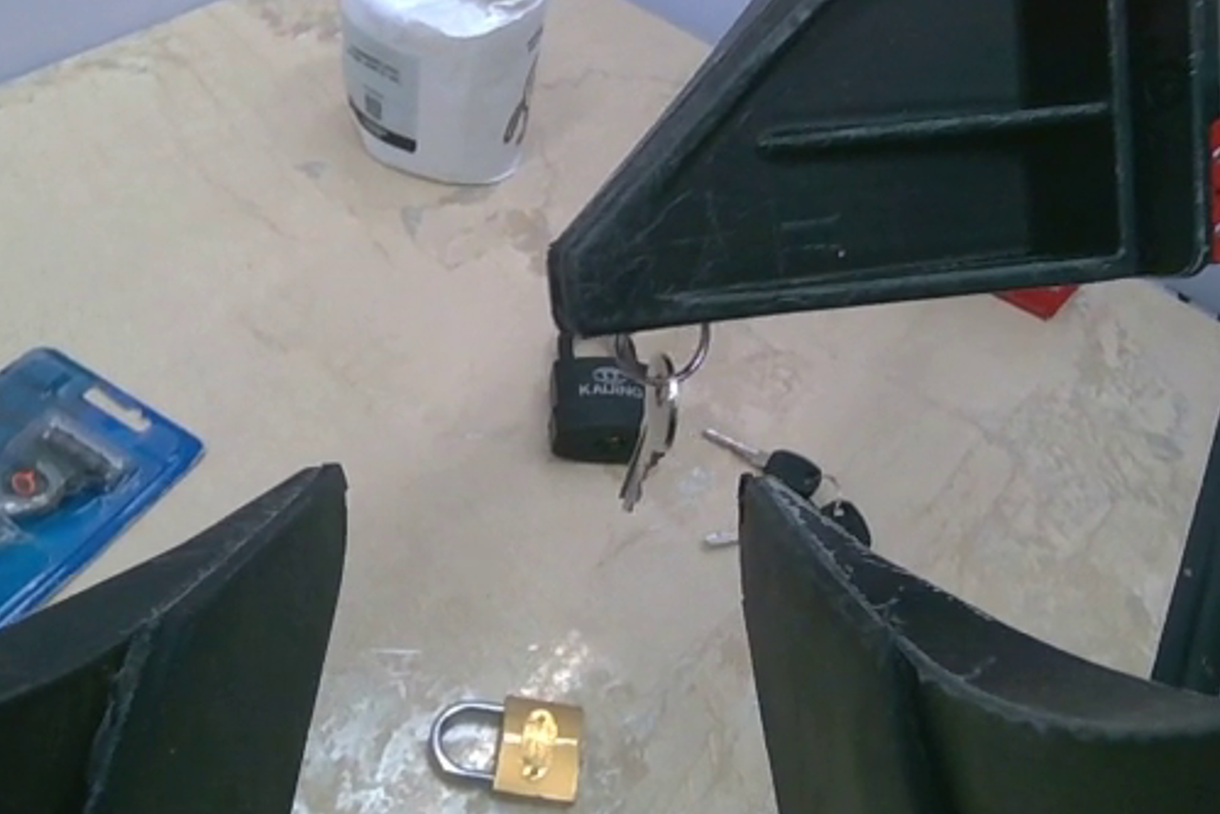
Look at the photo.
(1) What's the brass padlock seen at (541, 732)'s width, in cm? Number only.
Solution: 3
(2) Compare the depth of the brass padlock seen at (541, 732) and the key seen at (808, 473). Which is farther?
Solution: key
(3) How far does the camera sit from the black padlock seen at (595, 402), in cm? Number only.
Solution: 46
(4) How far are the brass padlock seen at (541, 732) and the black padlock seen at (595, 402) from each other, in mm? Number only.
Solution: 155
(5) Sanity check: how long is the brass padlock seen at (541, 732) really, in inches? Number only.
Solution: 2
